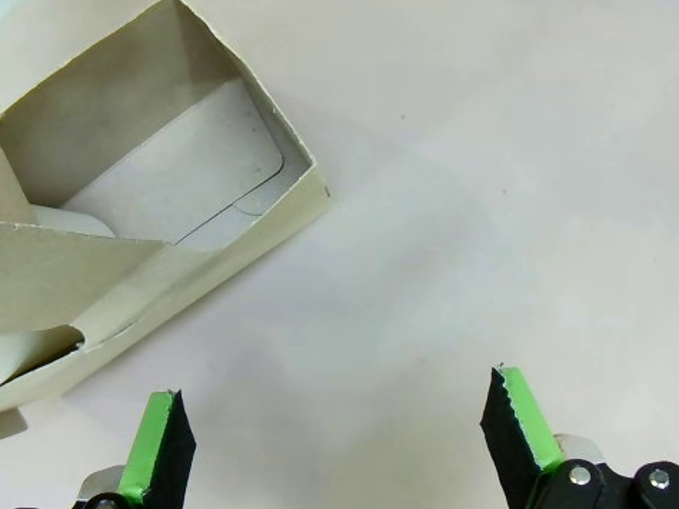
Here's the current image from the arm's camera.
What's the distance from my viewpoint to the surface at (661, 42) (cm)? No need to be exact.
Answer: Around 24 centimetres.
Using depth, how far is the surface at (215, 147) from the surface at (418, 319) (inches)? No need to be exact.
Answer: Around 5 inches.
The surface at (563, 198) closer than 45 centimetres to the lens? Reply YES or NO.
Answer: YES.
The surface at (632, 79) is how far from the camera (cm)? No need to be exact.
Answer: Around 24 centimetres.
